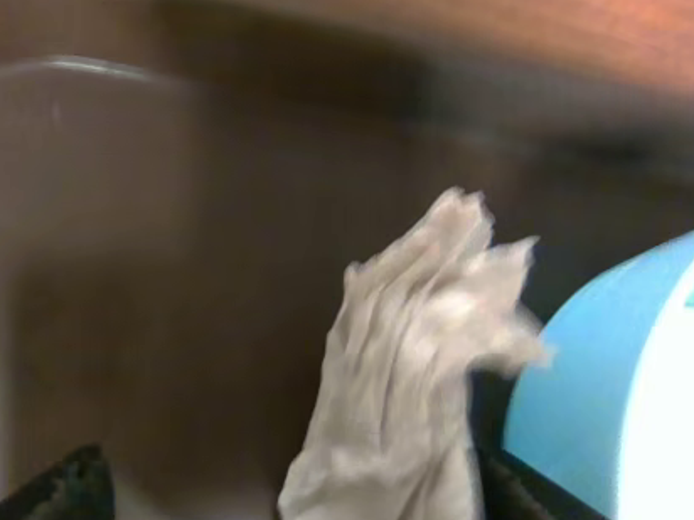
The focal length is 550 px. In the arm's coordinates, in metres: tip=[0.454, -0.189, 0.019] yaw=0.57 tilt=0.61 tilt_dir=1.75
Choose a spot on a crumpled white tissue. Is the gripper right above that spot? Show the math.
Crumpled white tissue: pixel (403, 396)
Where the gripper would land: (276, 474)
Offset right in the image: about 0.013 m
Offset up in the image: about 0.015 m
Image right, in the arm's axes = (cos(yaw), sin(yaw)) = (cos(0.57), sin(0.57)) = (0.842, 0.540)
Image up, in the arm's axes = (-sin(yaw), cos(yaw)) = (-0.540, 0.842)
Move = offset right * image right + offset up * image up = 0.013 * (0.842, 0.540) + 0.015 * (-0.540, 0.842) = (0.003, 0.020) m
New position = tip + move = (0.454, -0.189) + (0.003, 0.020) = (0.457, -0.169) m
Length of the move = sqrt(0.003^2 + 0.020^2) = 0.02022 m
Lined up (within 0.02 m)? 0.02022 >= 0.02, so no
